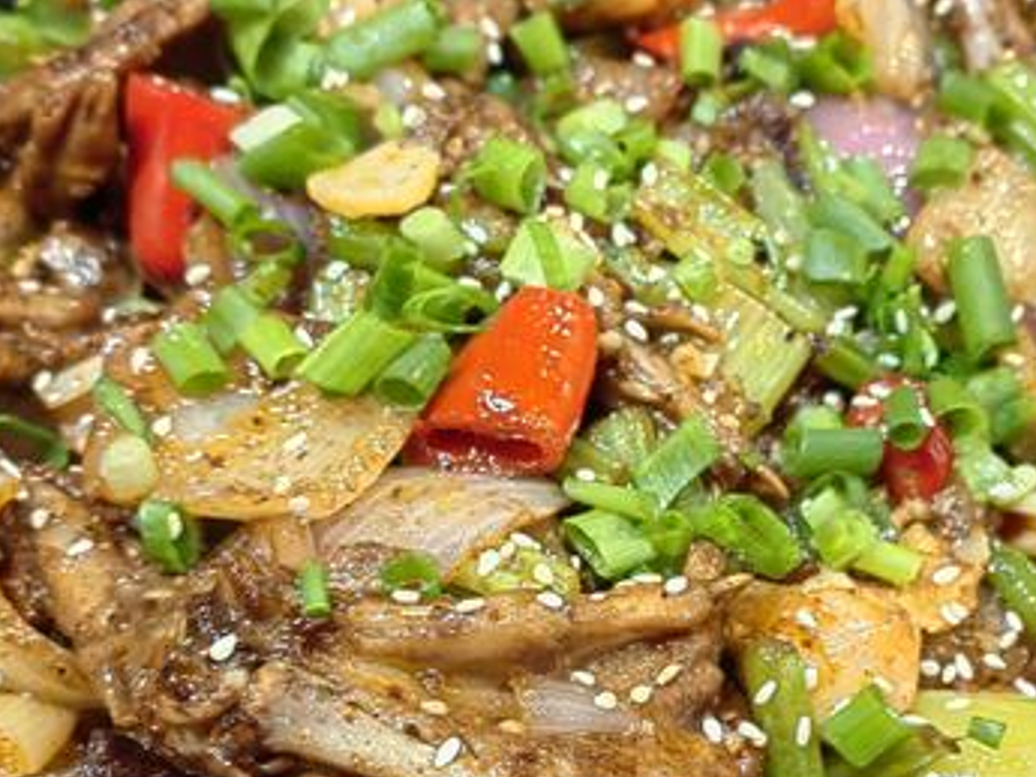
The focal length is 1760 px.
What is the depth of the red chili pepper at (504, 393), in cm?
21.4
